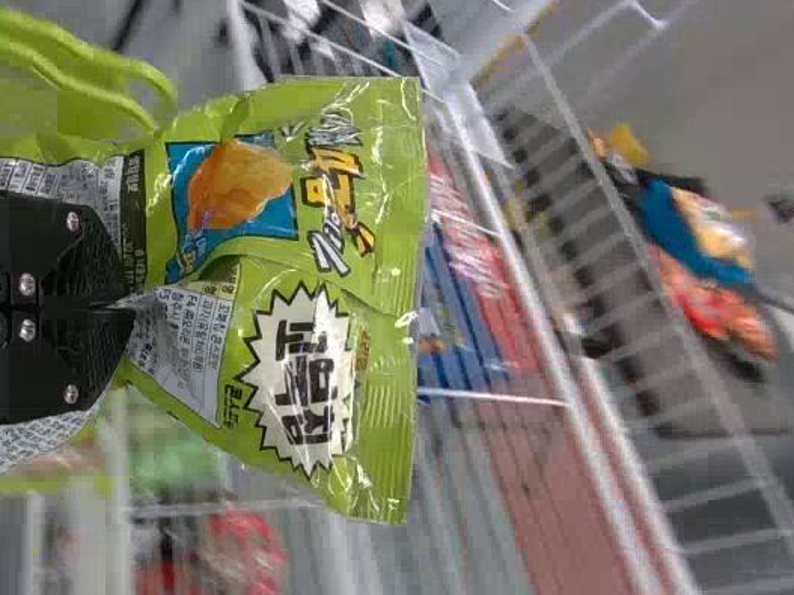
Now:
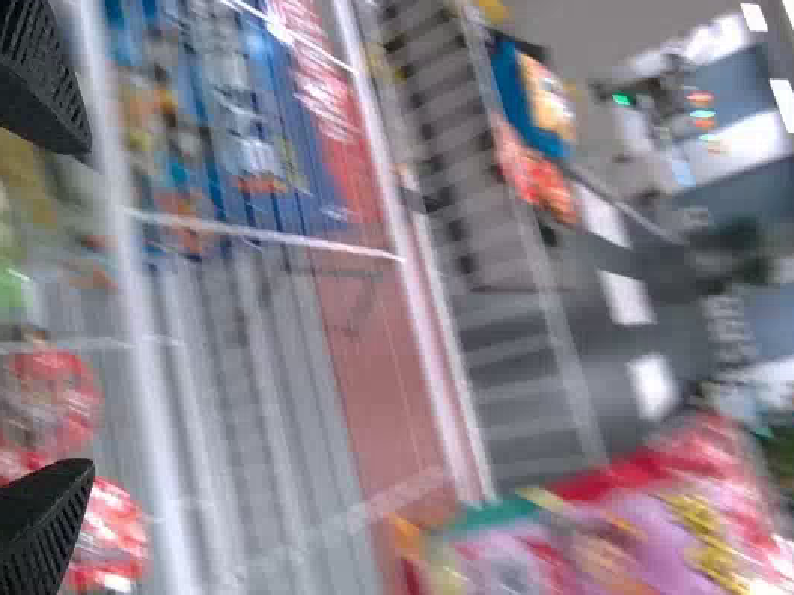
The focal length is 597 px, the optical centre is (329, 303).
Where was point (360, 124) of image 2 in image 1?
[512, 281]
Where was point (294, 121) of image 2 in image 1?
[449, 286]
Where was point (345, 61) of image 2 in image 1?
[491, 227]
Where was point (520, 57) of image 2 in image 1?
[674, 192]
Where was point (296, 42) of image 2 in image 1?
[443, 219]
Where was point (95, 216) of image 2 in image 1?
hidden
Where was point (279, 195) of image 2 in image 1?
[441, 353]
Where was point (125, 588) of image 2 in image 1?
out of view
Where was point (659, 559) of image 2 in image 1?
out of view
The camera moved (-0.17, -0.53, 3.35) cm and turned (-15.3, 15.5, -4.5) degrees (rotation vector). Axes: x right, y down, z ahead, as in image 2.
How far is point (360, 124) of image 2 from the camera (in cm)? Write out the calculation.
In image 1: (512, 281)
Lens distortion: small
Corrected for the turn = (512, 281) rotated by (15.3, -15.5, 4.5) degrees = (356, 128)
Parallax in x = 356 - 360 = -4 px, too small to triangulate
Estimated depth ~ 48.2 cm
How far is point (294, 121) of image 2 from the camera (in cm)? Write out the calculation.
In image 1: (449, 286)
Lens distortion: small
Corrected for the turn = (449, 286) rotated by (15.3, -15.5, 4.5) degrees = (294, 126)
Parallax in y = 126 - 121 = 5 px, too small to triangulate
Estimated depth ~ 44.5 cm
